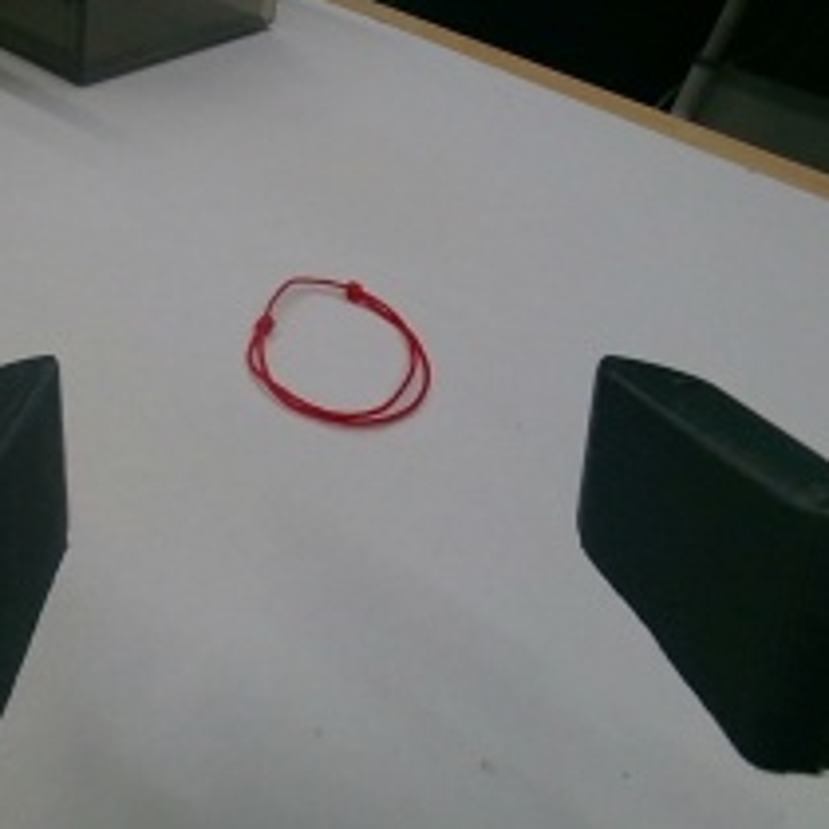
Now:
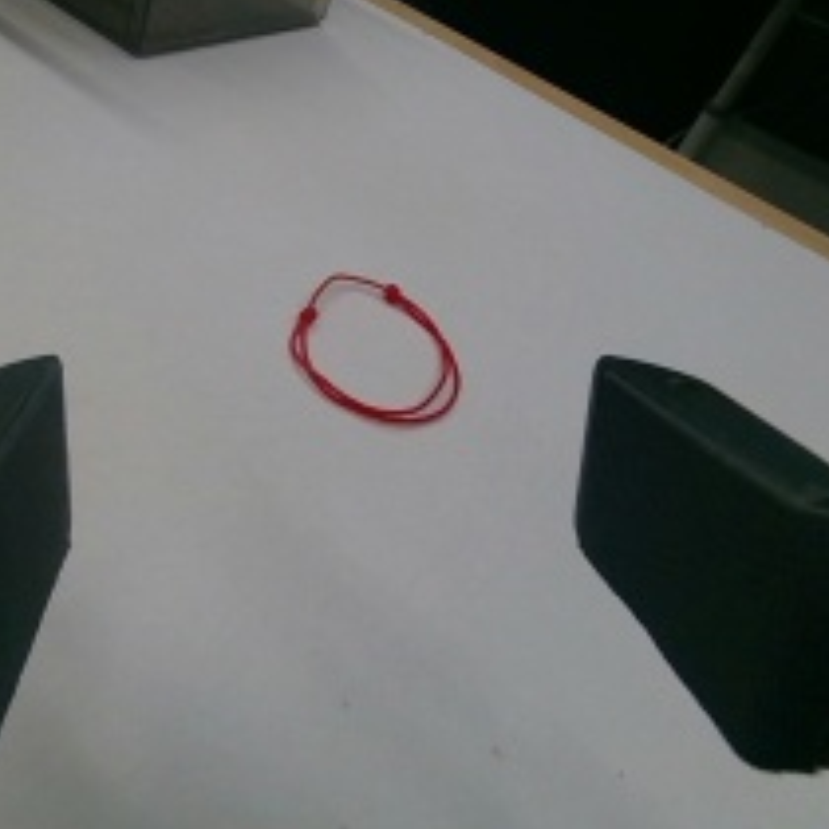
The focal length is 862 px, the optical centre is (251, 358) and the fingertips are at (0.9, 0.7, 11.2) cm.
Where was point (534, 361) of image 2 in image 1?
[510, 343]
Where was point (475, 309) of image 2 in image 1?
[443, 297]
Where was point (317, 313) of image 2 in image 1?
[275, 320]
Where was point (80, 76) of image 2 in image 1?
[27, 109]
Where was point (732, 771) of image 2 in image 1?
[742, 767]
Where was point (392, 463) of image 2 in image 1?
[360, 468]
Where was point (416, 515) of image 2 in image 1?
[388, 520]
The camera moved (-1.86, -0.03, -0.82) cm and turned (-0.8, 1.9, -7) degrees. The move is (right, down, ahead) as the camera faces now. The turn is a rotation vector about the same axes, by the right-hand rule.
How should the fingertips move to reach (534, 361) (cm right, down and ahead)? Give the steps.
Same point in image 1: (510, 343)
Lens distortion: small
Without the rotation = (510, 343) rotated by (0.8, -1.9, 7) degrees = (480, 361)
Parallax in x = 480 - 534 = -54 px
Pixels from centre = 480 - 251 = 229 px
Depth = (focal length * move right - pixels from centre * move ahead) / parallax = (862 * (-1.86) - 229 * (-0.82)) / (-54) = (-1603.32 - (-187.78)) / (-54) = -1415.54 / (-54) = 26.2 cm
Right of the camera = (x - centre x) * depth / focal length = (534 - 251) * 26.2 / 862 = 8.6 cm
Down from the camera = (y - centre y) * depth / focal length = (361 - 358) * 26.2 / 862 = 0.1 cm
From the fingertips = (right, down, depth) - fingertips = (8.6, 0.1, 26.2) - (0.9, 0.7, 11.2) = (7.7, -0.6, 15.0) cm
Between the fingers? no
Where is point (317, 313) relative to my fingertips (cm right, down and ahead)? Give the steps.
Same point in image 1: (275, 320)
Lens distortion: small
Without the rotation = (275, 320) rotated by (0.8, -1.9, 7) degrees = (252, 309)
Parallax in x = 252 - 317 = -65 px
Pixels from centre = 252 - 251 = 1 px
Depth = (focal length * move right - pixels from centre * move ahead) / parallax = (862 * (-1.86) - 1 * (-0.82)) / (-65) = (-1603.32 - (-0.82)) / (-65) = -1602.5 / (-65) = 24.7 cm
Right of the camera = (x - centre x) * depth / focal length = (317 - 251) * 24.7 / 862 = 1.9 cm
Down from the camera = (y - centre y) * depth / focal length = (313 - 358) * 24.7 / 862 = -1.3 cm
From the fingertips = (right, down, depth) - fingertips = (1.9, -1.3, 24.7) - (0.9, 0.7, 11.2) = (1.0, -2.0, 13.5) cm
Between the fingers? no
